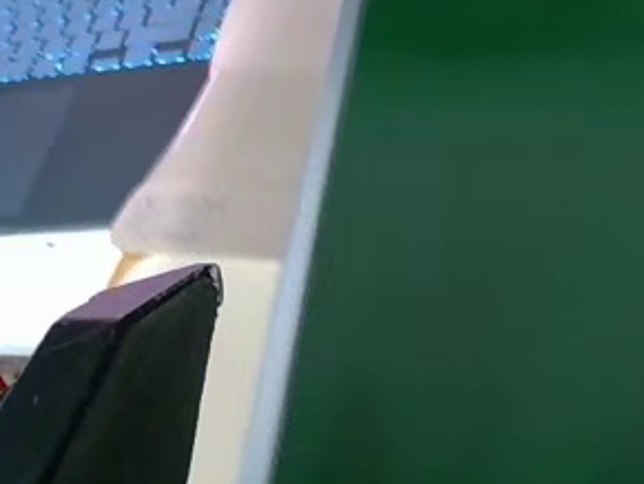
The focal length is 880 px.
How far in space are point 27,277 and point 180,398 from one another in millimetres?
305

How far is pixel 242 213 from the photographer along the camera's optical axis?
25.9 centimetres

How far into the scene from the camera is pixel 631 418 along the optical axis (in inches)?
4.58

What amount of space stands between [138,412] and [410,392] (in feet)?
0.187

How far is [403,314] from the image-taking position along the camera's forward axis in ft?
0.448

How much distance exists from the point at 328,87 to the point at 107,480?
114 millimetres

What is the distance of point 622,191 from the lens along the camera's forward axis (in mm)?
140

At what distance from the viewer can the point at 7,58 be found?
1.565ft

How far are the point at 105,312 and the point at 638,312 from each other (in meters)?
0.079

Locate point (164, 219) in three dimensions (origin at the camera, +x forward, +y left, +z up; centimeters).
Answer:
(26.8, 4.5, 0.7)

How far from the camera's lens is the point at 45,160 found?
0.417 meters

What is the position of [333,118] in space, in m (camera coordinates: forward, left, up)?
(0.167, -0.002, 0.023)

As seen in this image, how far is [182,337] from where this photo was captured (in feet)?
0.313

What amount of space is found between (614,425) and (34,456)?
79mm

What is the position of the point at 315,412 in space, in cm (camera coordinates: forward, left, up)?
(13.0, 0.1, -2.5)

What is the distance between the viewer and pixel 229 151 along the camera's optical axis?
27.7 centimetres

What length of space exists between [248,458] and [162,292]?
45 millimetres

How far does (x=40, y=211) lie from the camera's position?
39.7 cm
